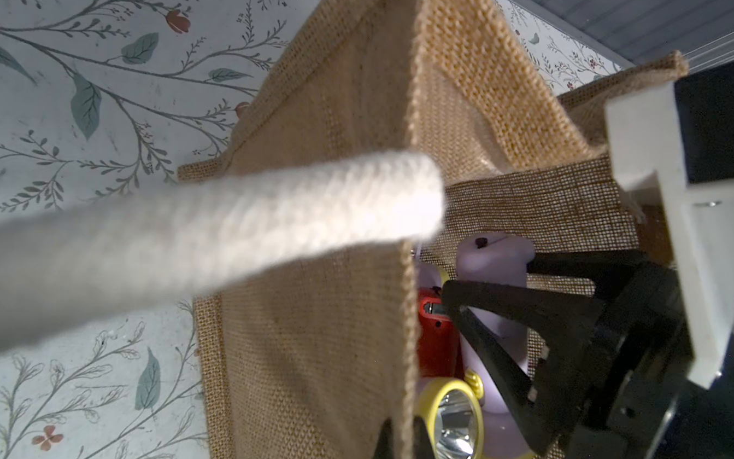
From where this photo was taken, how far away is the surface at x=41, y=130, in metres? Number only.
0.249

Estimate the distance from the camera to the surface at x=508, y=379. (in metres) Number only.
0.154

Give me the range from the camera to the surface at x=559, y=163. (in metres) Number only.
0.115

How far do you reckon the surface at x=508, y=379 is from the surface at x=559, y=163, in metres? Number only.
0.090

which is nearer, the surface at x=593, y=320 or the surface at x=10, y=63
surface at x=593, y=320

Compute the depth of the surface at x=118, y=385 in camera coordinates. (in metres) Number only.
0.249

So is the surface at x=128, y=113 further from the camera than 0.6 meters, would you say? Write 1 for yes and 0 for no.
0

What distance separates the surface at x=593, y=320 from the surface at x=118, y=385, in metres? Number only.
0.276

